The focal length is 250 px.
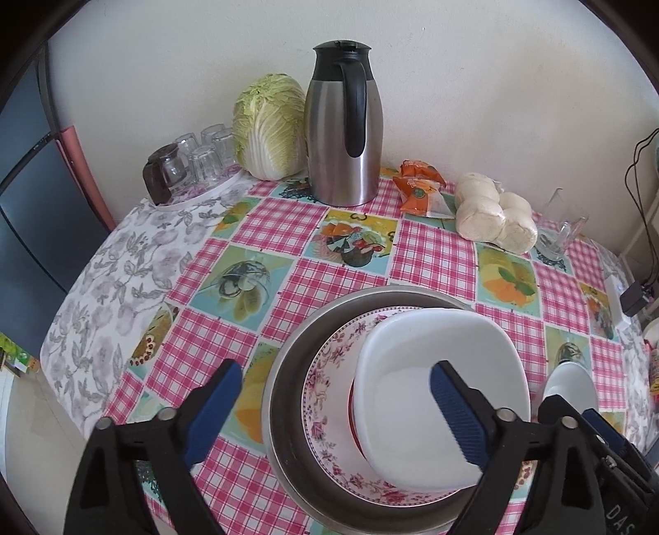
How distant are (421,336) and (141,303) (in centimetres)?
38.9

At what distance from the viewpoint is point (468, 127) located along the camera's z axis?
38.3cm

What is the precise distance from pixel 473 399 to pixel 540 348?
293 mm

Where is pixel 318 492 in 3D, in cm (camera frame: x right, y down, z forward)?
(-1.1, 15.2, 14.5)

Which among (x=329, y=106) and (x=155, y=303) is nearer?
(x=329, y=106)

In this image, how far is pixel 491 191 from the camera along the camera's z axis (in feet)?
1.088

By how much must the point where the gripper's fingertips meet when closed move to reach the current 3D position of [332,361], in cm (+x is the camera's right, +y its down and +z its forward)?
(-0.1, 2.9, 8.9)

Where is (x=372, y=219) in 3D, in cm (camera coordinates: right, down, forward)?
(6.2, -11.4, 39.4)

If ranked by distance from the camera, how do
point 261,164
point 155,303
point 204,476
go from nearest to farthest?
point 204,476 < point 155,303 < point 261,164

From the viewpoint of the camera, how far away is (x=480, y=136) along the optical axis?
38.5 cm

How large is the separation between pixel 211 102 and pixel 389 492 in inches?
31.74

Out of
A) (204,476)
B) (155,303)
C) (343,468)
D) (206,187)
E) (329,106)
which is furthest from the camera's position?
(206,187)

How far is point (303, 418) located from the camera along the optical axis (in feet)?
0.582

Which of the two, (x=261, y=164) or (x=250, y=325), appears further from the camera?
(x=261, y=164)

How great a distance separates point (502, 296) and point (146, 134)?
1078mm

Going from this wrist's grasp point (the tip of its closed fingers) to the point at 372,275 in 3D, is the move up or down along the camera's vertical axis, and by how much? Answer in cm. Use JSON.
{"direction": "up", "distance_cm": 5.3}

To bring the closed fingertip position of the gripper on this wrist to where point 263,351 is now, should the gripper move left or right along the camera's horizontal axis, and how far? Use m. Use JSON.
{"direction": "left", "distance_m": 0.079}

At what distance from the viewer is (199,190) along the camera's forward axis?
452 millimetres

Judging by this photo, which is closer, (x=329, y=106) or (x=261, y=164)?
(x=329, y=106)

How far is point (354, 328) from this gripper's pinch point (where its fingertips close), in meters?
0.102

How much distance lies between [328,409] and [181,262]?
0.319m

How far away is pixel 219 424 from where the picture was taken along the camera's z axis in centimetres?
8.0

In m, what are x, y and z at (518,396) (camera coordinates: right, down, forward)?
(0.118, 0.068, 0.118)

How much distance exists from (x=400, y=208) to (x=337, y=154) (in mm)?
128

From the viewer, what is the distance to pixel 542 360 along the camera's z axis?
0.798 feet

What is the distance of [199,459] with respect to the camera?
0.061 meters

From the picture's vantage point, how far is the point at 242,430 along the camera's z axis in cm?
22.0
